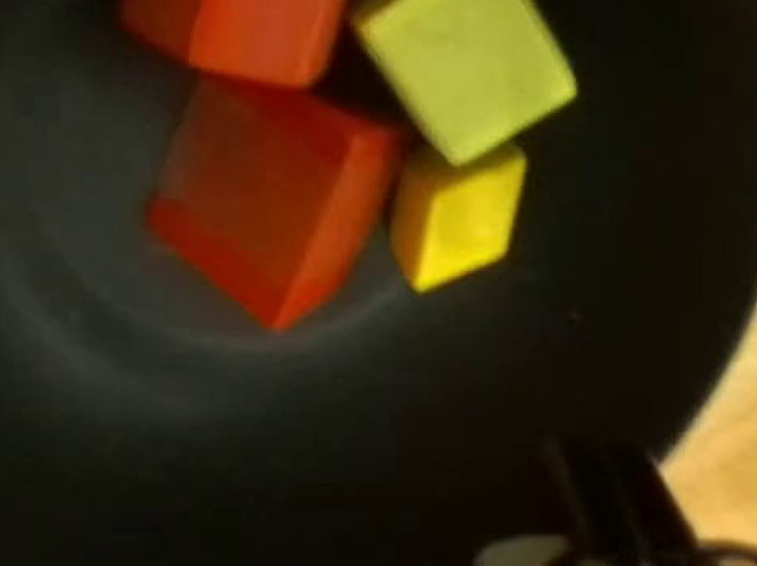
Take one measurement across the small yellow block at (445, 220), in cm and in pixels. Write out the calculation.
Actual size ≈ 2.6 cm
Endpoints: (392, 226), (515, 213)
Size in the image = √((515 − 392)² + (226 − 213)²) = 124 px
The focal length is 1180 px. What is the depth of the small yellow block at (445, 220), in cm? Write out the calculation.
Depth = focal length × actual size ÷ size in the image = 1180 × 2.6 ÷ 124 = 24.7 cm
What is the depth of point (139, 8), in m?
0.205
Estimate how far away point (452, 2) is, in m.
0.208
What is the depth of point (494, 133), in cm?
22.3
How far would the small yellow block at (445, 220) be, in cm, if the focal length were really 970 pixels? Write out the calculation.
Depth = focal length × actual size ÷ size in the image = 970 × 2.6 ÷ 124 = 20.3 cm
